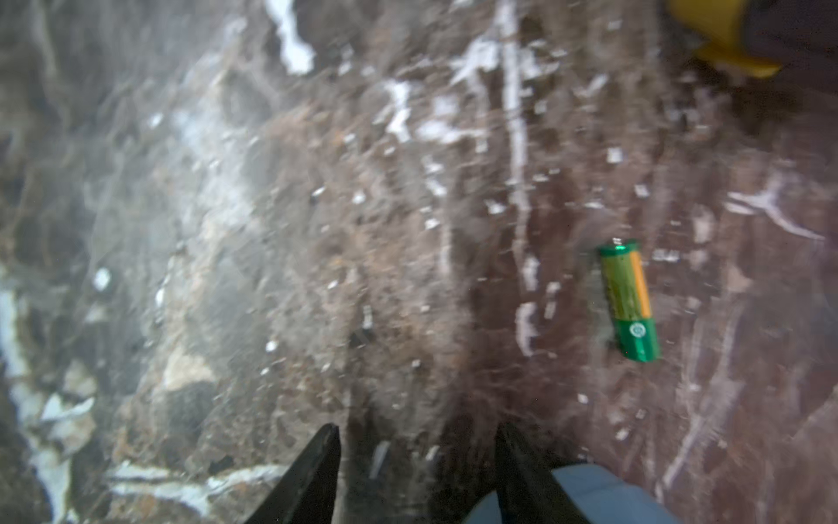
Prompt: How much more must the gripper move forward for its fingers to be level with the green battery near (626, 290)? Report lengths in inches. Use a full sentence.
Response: The forward distance from the fingertips along the gripper's pointing direction to the green battery near (626, 290) is 1.8in.

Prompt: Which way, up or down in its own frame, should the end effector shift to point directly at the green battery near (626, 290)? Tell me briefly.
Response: Move the gripper up.

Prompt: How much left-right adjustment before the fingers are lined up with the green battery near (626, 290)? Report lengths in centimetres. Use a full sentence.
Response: Compared with the fingertips, the green battery near (626, 290) sits off to the side by 8.9cm to the right.

